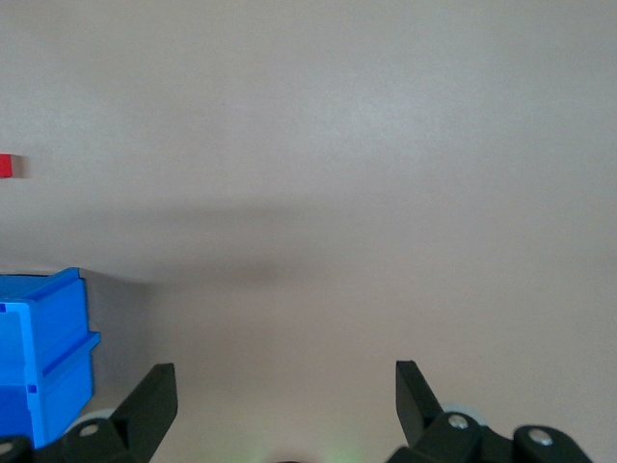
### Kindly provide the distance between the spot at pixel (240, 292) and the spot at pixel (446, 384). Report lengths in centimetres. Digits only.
39.3

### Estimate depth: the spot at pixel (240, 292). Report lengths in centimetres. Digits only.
62.2

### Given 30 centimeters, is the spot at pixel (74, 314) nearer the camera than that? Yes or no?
no

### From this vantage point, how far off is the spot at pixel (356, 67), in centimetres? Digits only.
54.7

